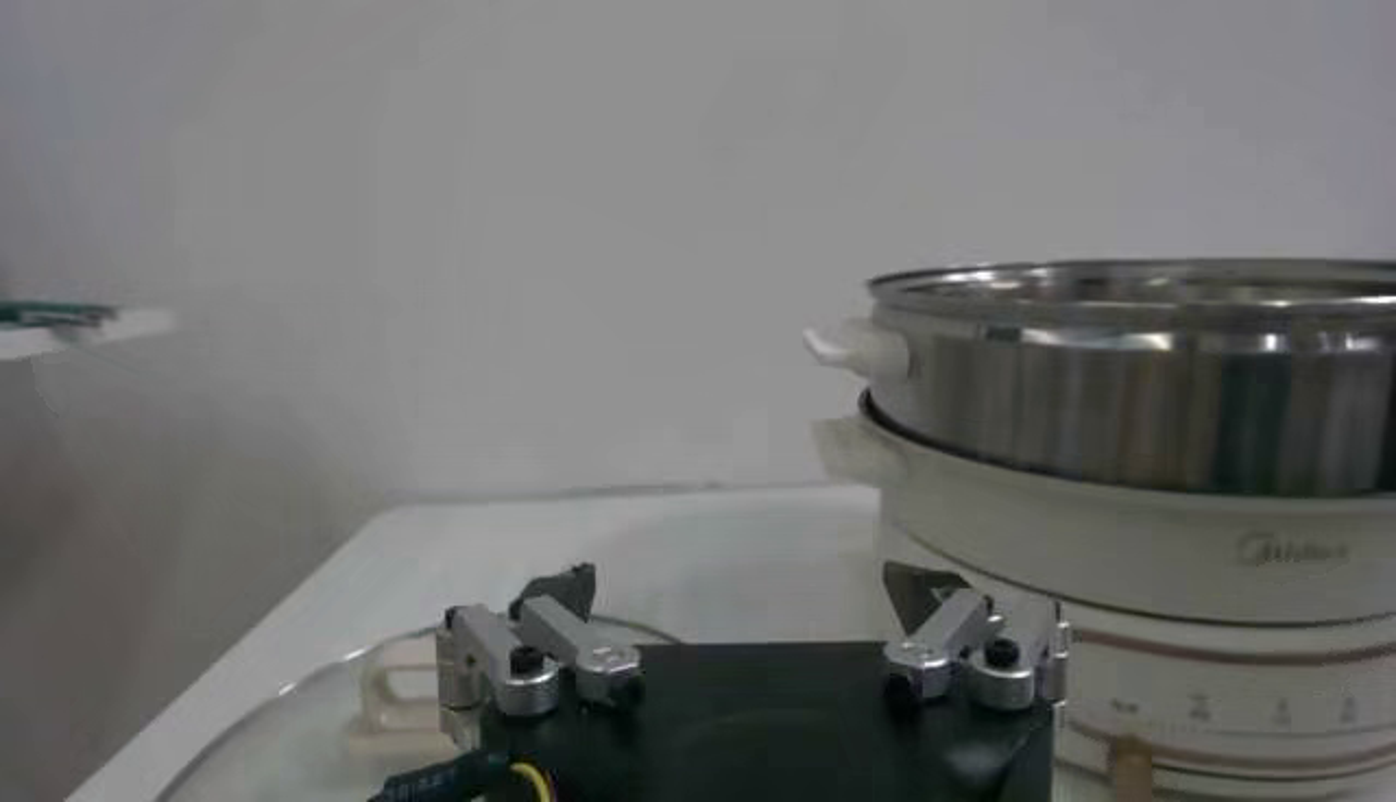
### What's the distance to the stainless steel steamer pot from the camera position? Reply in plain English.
From the lens, the stainless steel steamer pot is about 10.3 in away.

